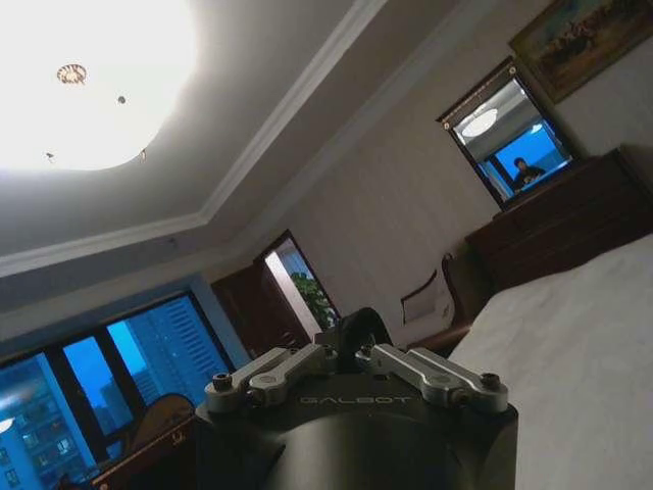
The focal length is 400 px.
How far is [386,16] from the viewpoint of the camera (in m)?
2.755

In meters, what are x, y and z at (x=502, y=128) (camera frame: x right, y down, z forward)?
(1.448, -0.964, 3.189)

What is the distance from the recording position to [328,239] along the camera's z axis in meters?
4.669

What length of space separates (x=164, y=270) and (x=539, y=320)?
175.66 inches

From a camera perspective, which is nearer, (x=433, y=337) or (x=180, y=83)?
(x=433, y=337)

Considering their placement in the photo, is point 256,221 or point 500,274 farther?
point 256,221

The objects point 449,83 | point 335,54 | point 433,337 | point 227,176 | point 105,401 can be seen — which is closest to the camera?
point 433,337

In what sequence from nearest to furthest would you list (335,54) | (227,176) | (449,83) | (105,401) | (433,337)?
(433,337) → (335,54) → (449,83) → (227,176) → (105,401)

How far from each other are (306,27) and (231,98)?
71.1 cm

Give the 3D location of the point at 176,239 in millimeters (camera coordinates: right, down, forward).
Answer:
(-1582, -94, 4316)

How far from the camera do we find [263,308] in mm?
5307

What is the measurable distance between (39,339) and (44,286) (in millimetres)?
916

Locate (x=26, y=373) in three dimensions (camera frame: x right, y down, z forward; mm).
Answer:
(-3221, 1361, 4301)

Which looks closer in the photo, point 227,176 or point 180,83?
point 180,83

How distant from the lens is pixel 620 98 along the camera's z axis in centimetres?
271.1

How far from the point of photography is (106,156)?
200.0 cm

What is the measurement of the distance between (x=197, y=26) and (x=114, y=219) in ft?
6.648

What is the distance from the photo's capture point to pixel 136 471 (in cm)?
265.0

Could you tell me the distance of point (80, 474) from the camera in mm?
4024

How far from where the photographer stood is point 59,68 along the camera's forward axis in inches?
74.00

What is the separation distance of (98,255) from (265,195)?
1861 mm

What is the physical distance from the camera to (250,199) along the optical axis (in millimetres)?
4507

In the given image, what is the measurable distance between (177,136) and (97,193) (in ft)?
2.466
